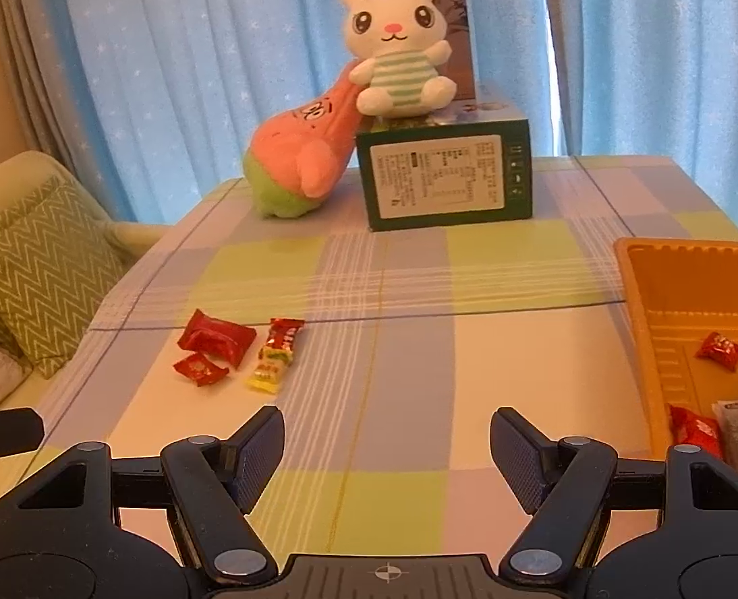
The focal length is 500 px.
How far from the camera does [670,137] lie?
2.420ft

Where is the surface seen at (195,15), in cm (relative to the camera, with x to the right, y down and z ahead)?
(-39.0, -62.8, 95.0)

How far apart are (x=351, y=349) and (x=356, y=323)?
3.7 cm

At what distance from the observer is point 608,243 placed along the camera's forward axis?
0.530 metres

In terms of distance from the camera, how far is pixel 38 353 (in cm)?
104.3

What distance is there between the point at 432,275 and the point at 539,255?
12.1 cm

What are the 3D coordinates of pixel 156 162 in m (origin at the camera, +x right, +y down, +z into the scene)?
(-0.593, -0.378, 1.288)

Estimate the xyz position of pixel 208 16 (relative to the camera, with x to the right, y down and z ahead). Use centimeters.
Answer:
(-35.2, -60.9, 93.5)

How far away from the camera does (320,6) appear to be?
0.869 m

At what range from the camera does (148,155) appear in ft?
4.201

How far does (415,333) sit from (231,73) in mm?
817

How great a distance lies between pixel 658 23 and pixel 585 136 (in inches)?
9.86

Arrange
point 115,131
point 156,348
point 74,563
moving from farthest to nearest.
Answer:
point 115,131, point 156,348, point 74,563

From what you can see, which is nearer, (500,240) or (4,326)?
(500,240)

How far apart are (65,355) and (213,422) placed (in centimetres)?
91.2

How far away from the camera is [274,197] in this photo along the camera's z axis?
67.9 centimetres

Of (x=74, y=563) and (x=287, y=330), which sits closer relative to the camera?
(x=74, y=563)

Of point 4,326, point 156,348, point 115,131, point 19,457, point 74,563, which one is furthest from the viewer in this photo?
point 115,131

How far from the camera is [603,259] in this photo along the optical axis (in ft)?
1.660

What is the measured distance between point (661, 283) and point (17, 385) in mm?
1298

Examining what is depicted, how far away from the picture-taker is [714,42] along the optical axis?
613mm

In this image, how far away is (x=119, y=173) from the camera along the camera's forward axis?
1.357 meters
